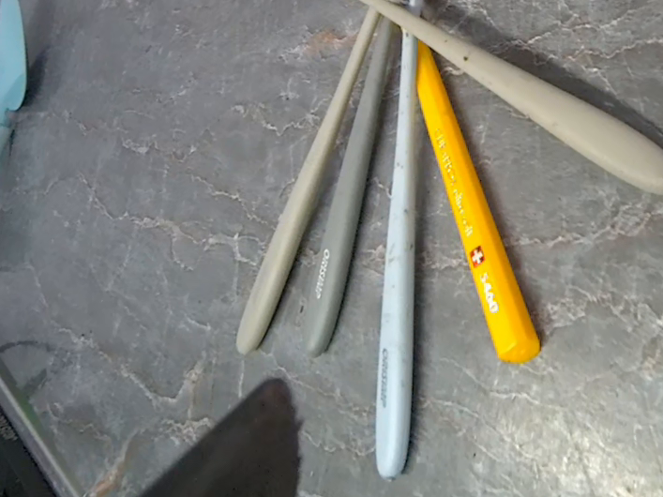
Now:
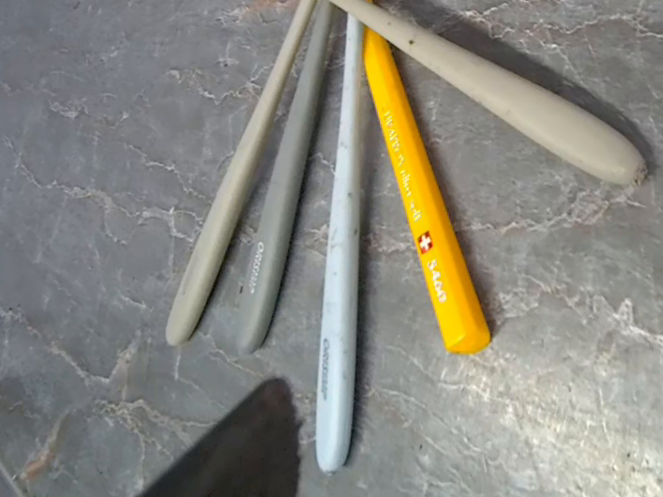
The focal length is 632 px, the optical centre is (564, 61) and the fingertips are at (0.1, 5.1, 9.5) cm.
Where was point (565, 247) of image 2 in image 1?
[610, 258]
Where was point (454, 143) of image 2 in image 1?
[502, 164]
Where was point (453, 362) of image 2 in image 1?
[504, 372]
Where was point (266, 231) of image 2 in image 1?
[327, 250]
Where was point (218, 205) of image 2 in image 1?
[282, 228]
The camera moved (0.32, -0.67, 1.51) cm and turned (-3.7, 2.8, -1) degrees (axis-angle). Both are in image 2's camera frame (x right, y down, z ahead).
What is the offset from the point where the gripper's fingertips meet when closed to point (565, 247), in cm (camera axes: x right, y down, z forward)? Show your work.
Same point in image 1: (610, 258)
Lens distortion: small
With the camera's turn undone = (610, 258) rotated by (3.7, -2.8, 1) degrees = (575, 214)
Parallax in y = 214 − 247 = -33 px
Pixels from centre = 214 − 61 = 153 px
Depth = (focal length × move down − pixels from centre × move ahead) ÷ parallax = (632 × (-0.67) − 153 × 1.51) ÷ (-33) = (-423.44 − 231.03) ÷ (-33) = -654.47 ÷ (-33) = 19.8 cm
Right of the camera ≈ 0.0 cm
Down from the camera ≈ 5.4 cm
From the fingertips = (right, down, depth) − fingertips = (0.0, 5.4, 19.8) − (0.1, 5.1, 9.5) = (-0.1, 0.3, 10.3) cm
Between the fingers? no
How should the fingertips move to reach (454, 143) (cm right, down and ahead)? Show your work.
Same point in image 1: (502, 164)
Lens distortion: small, but non-square pixels can throw off triangulation
Depth by eye ≈ 22.1 cm
Right of the camera ≈ -3.9 cm
Down from the camera ≈ 2.7 cm
From the fingertips = (right, down, depth) − fingertips = (-3.9, 2.7, 22.1) − (0.1, 5.1, 9.5) = (-4.0, -2.4, 12.6) cm
Between the fingers? no
